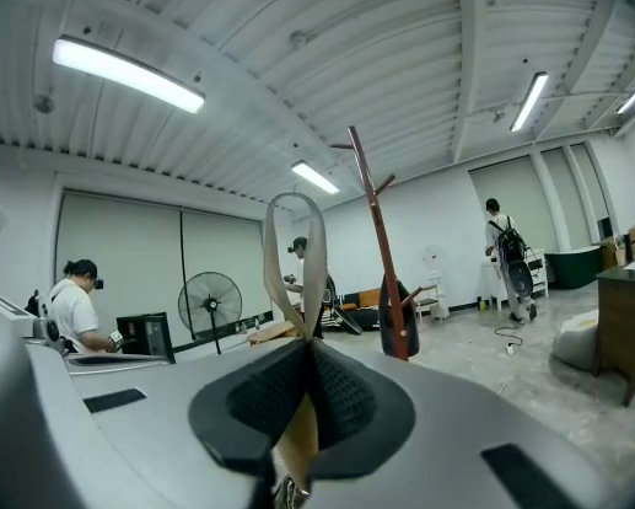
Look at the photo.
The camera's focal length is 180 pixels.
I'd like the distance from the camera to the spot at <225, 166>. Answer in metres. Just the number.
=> 3.58
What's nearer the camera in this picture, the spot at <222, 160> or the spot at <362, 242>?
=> spot at <222, 160>
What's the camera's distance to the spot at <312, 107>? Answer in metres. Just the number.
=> 2.57
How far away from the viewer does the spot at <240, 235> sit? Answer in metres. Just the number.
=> 5.37
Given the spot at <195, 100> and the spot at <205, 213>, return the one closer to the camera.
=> spot at <195, 100>
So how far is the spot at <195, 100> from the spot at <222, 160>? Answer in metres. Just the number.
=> 2.04
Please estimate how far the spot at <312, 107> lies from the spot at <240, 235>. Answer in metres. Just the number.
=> 4.08
